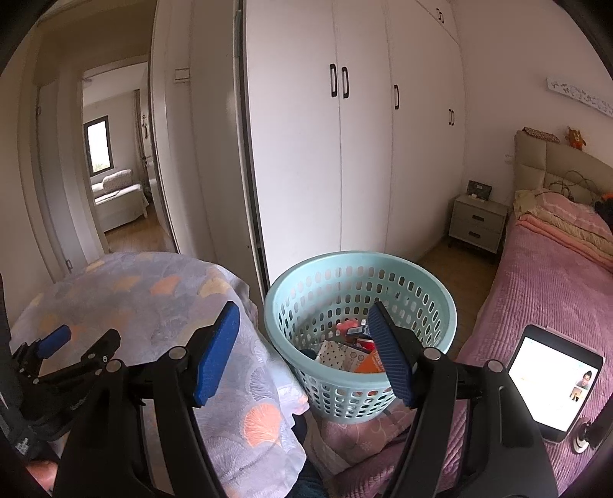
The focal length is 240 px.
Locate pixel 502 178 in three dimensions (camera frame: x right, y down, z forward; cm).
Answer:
(175.0, -63.1, 150.8)

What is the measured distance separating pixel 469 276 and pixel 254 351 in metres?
1.753

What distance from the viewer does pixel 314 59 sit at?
22.61 inches

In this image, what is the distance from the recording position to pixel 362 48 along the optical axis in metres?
0.668

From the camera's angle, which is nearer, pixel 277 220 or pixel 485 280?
pixel 277 220

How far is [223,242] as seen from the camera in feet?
3.414

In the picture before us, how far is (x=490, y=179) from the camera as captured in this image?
1.605 metres

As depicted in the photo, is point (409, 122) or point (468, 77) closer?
point (409, 122)

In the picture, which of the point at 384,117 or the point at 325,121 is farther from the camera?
the point at 384,117

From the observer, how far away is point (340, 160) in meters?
0.807

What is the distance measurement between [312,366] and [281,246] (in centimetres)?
55.6

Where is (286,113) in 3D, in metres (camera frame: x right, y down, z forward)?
(-0.059, -0.386, 0.596)

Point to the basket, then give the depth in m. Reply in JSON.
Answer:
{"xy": [441, 307], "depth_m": 0.305}

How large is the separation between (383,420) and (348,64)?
105.4cm

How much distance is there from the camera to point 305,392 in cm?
32.3

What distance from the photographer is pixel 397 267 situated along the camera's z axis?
1.320 feet

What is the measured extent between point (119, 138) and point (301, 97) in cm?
515.4

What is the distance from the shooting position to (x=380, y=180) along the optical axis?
1.016 metres
